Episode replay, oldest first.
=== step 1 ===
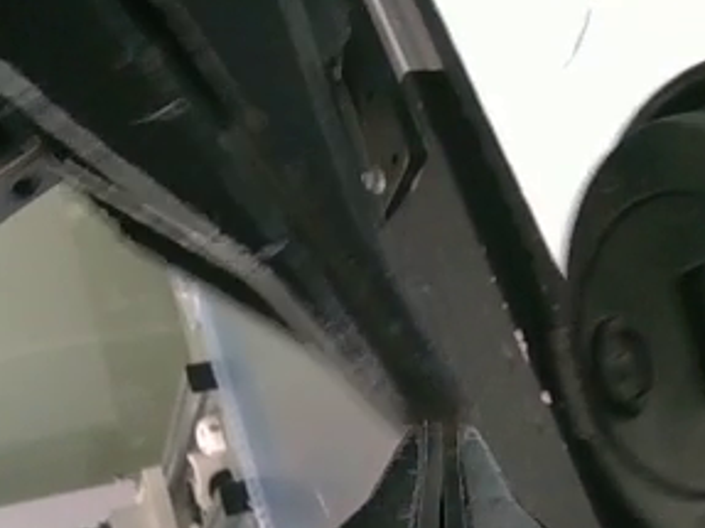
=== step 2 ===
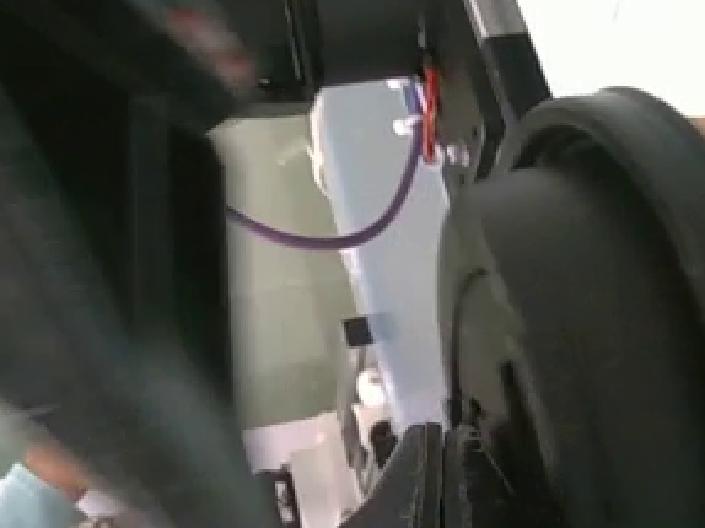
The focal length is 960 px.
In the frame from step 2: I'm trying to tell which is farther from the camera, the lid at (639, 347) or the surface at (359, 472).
The surface at (359, 472) is further away.
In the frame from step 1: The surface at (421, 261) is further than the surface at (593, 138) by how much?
It's 133 mm deeper.
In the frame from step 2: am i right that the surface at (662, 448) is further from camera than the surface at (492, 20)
No.
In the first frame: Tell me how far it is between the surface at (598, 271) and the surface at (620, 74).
approx 171 mm
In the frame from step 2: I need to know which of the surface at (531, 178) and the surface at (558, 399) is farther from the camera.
It would be the surface at (531, 178).
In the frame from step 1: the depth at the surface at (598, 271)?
Maybe 174 mm.
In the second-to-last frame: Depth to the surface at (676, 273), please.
154 mm.
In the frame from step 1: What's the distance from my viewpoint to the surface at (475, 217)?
431 mm.
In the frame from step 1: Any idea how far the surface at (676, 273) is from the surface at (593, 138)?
I'd say 197 mm.
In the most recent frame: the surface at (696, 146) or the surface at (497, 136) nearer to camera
The surface at (696, 146) is nearer the lens.
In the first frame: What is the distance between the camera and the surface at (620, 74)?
Roughly 325 mm from the viewpoint.
